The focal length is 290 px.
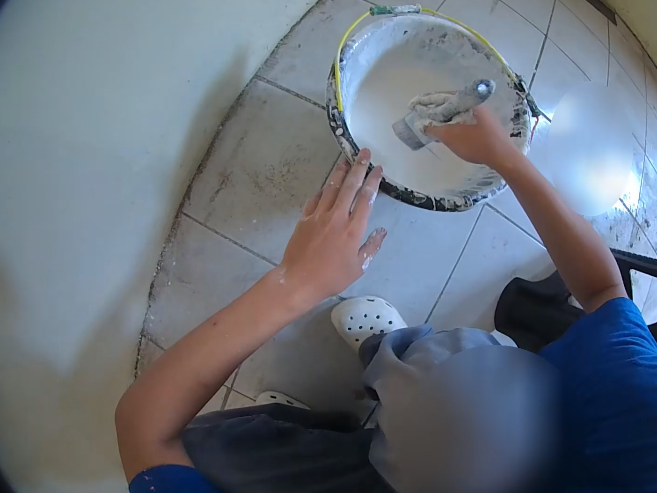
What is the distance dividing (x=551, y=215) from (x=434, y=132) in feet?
0.52

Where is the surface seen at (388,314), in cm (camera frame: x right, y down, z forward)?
(10.7, 12.5, 50.9)

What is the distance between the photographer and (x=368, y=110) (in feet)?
1.38

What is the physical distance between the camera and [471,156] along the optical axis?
0.26 m

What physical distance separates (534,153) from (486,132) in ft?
1.52

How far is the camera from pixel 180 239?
0.53m

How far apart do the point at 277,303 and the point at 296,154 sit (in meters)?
0.35

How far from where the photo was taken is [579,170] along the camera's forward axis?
0.54 m

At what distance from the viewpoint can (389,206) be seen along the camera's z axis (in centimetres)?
53.8

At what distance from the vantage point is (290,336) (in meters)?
0.55

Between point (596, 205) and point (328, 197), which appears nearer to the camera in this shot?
point (328, 197)

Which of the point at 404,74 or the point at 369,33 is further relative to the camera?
the point at 404,74

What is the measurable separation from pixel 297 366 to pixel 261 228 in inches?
11.23

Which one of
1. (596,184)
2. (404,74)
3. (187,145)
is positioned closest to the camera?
(404,74)

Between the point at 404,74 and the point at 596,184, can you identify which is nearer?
the point at 404,74

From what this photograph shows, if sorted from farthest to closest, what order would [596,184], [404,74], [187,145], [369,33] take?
[596,184] → [187,145] → [404,74] → [369,33]

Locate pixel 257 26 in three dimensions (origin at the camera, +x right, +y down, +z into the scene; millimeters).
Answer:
(-148, -389, 398)

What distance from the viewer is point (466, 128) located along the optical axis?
25.6cm

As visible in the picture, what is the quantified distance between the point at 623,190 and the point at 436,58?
0.79m

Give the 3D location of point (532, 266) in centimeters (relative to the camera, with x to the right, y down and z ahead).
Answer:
(47.1, 5.1, 54.5)

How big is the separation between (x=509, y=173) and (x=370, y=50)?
0.26 metres

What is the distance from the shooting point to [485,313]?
1.803 ft

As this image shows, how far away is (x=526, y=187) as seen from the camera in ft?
0.78
